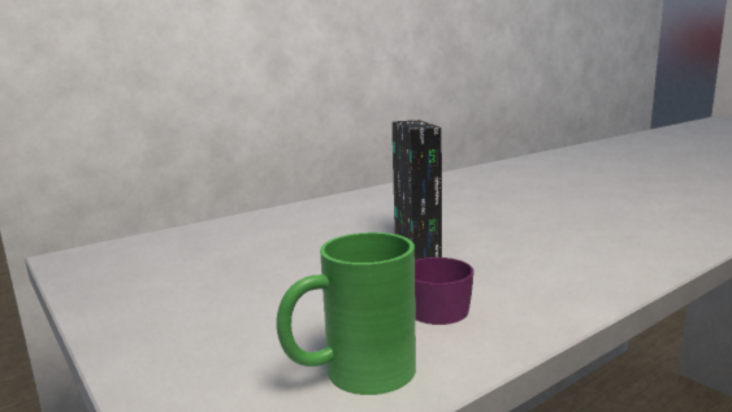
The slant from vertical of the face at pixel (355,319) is 0°.
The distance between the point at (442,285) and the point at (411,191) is 159 millimetres.
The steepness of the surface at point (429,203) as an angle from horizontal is 90°.
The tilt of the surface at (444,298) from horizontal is 85°.
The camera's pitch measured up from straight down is 74°.
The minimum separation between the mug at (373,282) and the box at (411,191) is 184 millimetres.
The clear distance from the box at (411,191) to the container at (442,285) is 89 millimetres.
